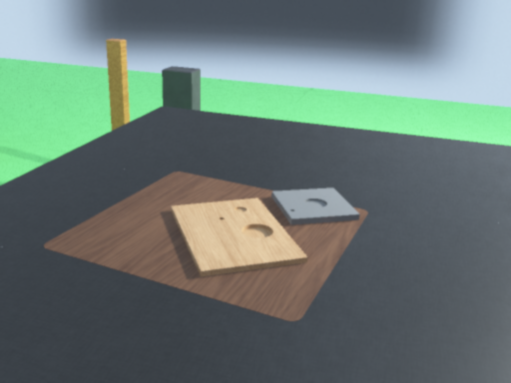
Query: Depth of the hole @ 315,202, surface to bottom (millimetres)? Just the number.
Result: 5
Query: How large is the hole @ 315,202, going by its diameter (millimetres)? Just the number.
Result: 38
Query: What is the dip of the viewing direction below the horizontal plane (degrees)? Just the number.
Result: 22
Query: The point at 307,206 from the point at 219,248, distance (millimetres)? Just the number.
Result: 202
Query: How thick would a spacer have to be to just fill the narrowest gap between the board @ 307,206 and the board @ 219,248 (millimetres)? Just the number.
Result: 23
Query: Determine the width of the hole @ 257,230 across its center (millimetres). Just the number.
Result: 47
